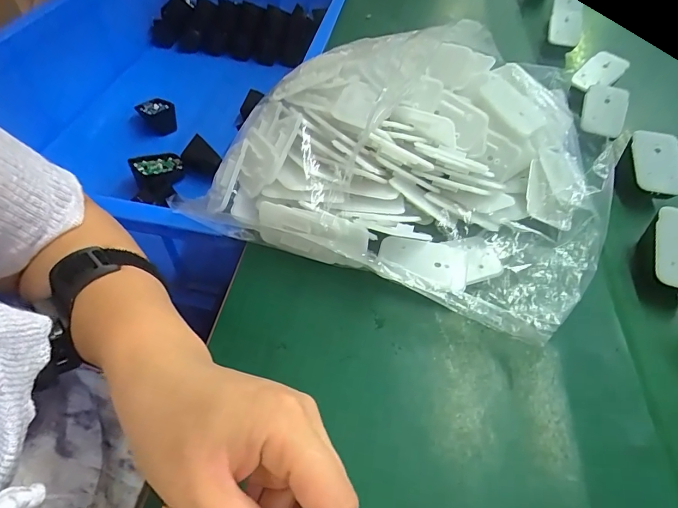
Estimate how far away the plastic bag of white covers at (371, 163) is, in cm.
34.5
